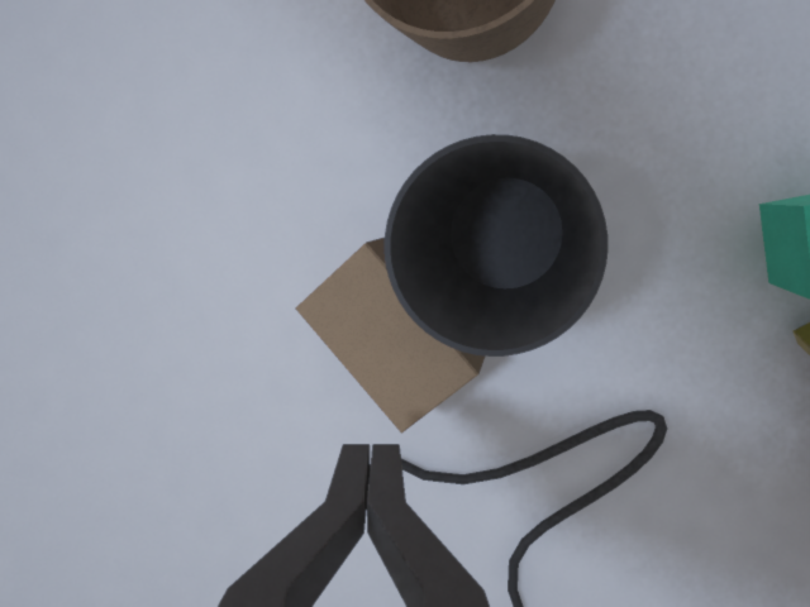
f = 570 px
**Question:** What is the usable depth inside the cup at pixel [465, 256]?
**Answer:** 2.6 in

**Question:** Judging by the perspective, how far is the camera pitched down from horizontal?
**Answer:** 73 deg

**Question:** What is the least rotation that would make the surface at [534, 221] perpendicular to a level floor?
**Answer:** 90 deg

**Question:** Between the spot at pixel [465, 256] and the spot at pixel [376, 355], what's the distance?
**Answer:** 2.2 in

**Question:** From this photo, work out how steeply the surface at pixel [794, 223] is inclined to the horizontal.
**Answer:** 90 deg

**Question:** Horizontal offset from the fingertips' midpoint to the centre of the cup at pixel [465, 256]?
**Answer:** 3.1 in

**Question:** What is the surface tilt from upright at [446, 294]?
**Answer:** 8 deg

